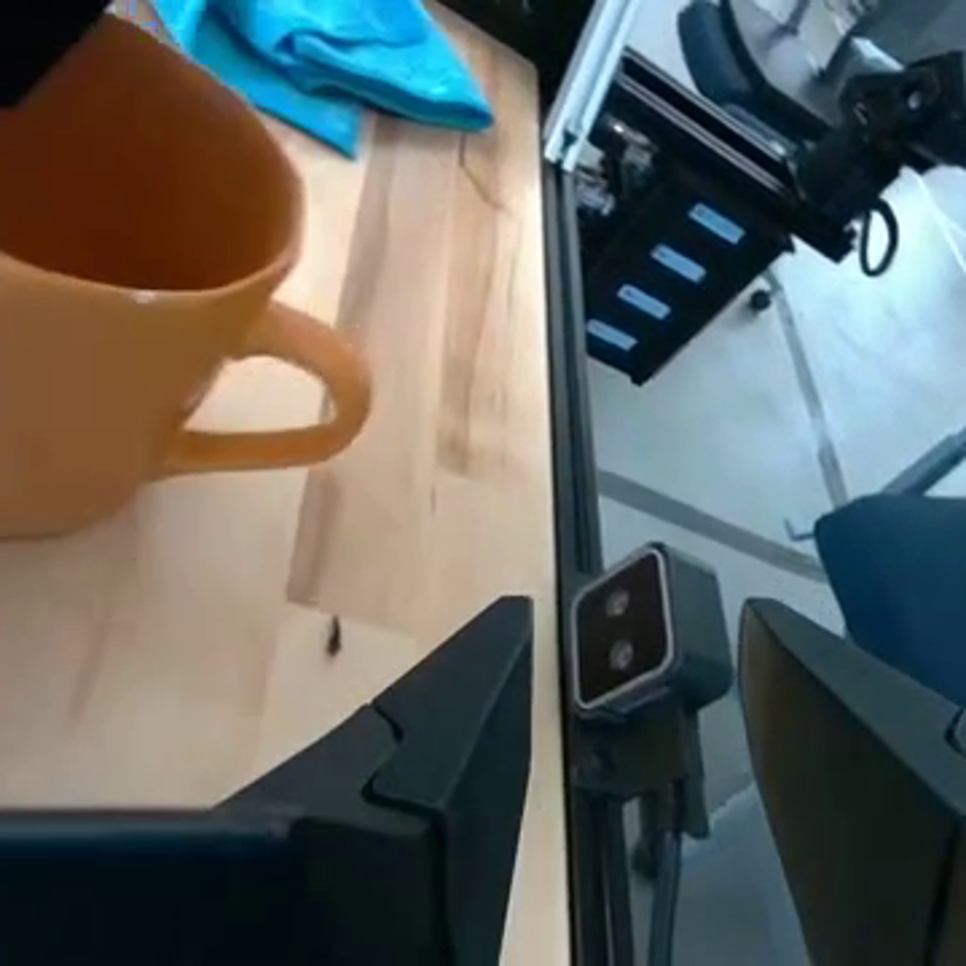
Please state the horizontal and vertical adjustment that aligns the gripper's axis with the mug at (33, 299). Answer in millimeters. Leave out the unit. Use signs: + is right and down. -95, -37
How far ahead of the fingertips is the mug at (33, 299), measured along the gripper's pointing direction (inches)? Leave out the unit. 1.6
